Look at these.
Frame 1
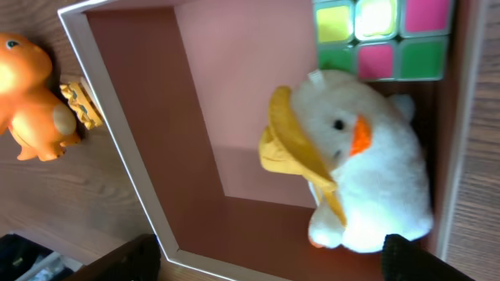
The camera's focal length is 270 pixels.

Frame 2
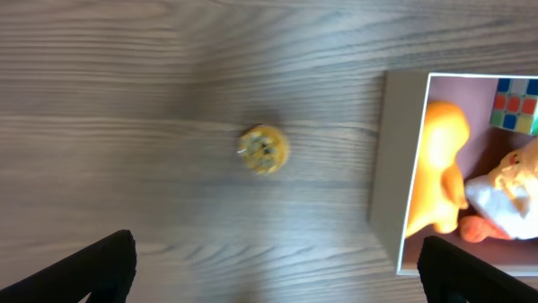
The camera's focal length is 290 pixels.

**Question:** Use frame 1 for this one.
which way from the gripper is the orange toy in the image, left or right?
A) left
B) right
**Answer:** A

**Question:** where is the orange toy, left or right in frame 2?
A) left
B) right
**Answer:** B

